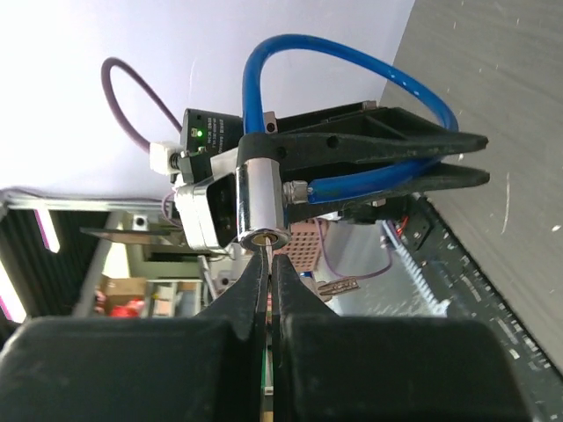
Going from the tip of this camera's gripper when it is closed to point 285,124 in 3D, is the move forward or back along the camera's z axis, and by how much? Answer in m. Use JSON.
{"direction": "forward", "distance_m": 0.082}

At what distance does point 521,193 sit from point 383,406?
51.1cm

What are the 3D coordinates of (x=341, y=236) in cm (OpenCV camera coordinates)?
(18.9, 6.1, 101.0)

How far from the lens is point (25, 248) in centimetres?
315.3

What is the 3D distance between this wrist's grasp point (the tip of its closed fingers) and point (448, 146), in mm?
115

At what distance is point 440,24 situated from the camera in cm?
60.2

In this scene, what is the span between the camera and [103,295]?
14.154ft

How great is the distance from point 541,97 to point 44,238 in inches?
160.89

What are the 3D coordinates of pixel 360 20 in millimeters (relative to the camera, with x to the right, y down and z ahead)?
(183, -427, 753)

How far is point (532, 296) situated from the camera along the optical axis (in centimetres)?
41.8

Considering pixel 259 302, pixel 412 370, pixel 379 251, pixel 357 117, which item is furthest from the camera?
pixel 379 251

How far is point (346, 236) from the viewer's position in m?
0.974

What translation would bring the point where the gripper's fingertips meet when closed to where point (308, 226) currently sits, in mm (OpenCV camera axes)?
(101, 18, 935)

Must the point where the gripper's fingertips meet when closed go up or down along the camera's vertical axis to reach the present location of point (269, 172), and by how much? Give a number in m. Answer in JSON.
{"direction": "up", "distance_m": 0.037}

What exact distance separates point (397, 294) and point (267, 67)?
0.577 meters

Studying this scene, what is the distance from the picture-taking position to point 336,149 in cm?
20.9

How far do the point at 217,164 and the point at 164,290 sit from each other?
14.998ft

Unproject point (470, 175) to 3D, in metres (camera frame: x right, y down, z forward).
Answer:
(0.107, -0.022, 0.190)

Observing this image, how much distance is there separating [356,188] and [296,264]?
1.011m

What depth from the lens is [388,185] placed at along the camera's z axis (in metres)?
0.194

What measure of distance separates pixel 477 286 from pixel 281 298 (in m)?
0.517

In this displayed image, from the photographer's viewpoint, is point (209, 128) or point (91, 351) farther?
point (209, 128)

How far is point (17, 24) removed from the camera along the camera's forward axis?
0.676 metres

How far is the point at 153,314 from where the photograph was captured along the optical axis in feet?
14.012

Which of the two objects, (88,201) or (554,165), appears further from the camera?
(88,201)

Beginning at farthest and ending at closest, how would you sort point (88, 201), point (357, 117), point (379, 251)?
point (88, 201)
point (379, 251)
point (357, 117)

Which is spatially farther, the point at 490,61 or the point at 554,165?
the point at 490,61
